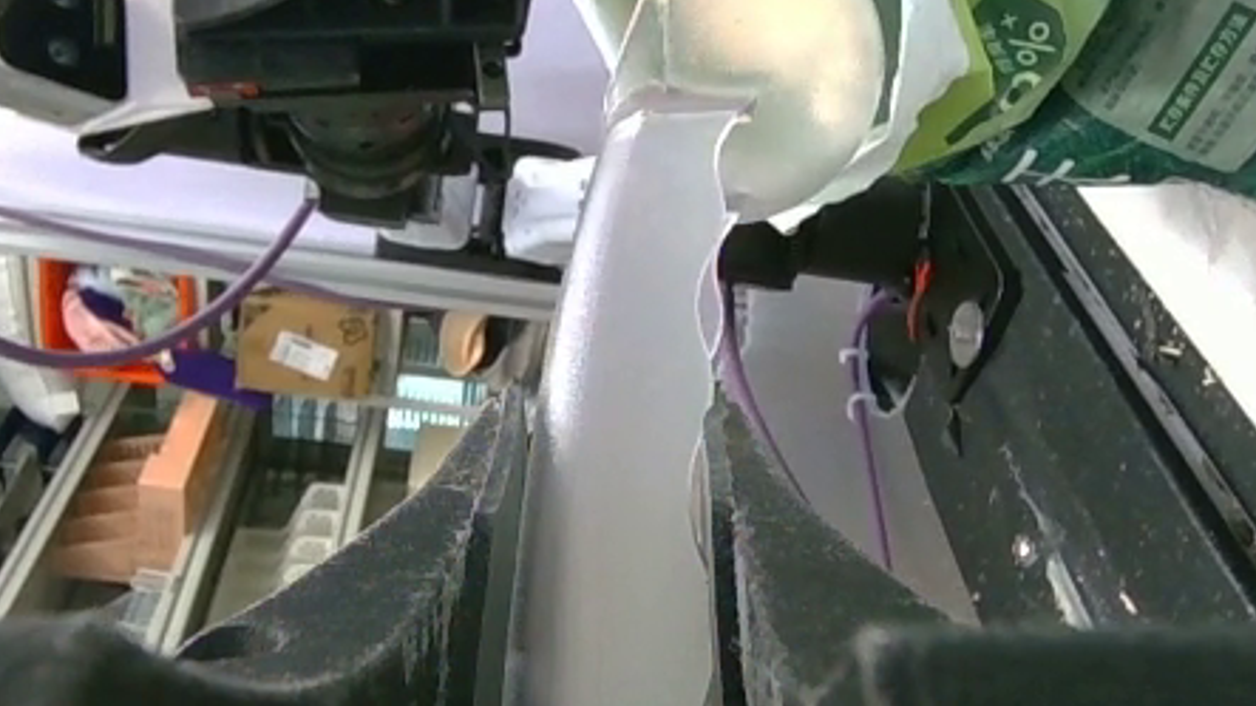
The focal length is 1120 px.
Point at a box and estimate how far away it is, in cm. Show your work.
Pixel: (301, 347)
Edge pixels: (240, 339), (373, 351)
Apparent span = √((373 - 240)² + (351 - 339)²) = 134 px
True span ≈ 29.3 cm
Depth = focal length · true span / apparent span = 1120 · 29.3 / 134 = 244.9 cm
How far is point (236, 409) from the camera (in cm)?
281.3
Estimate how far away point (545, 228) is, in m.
0.65
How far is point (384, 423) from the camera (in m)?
2.98
